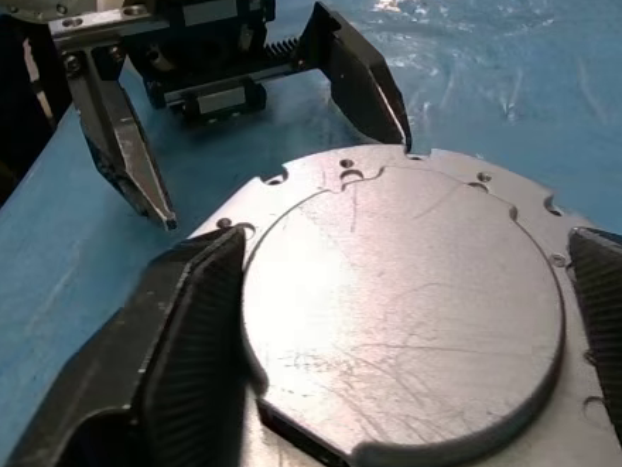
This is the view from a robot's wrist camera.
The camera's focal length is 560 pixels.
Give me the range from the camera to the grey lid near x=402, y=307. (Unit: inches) about 3.5 inches
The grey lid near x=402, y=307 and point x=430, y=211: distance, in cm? about 2.2 centimetres
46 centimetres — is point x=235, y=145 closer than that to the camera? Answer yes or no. yes
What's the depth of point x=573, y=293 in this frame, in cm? about 9.3 centimetres
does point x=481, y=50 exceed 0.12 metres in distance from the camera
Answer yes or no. yes
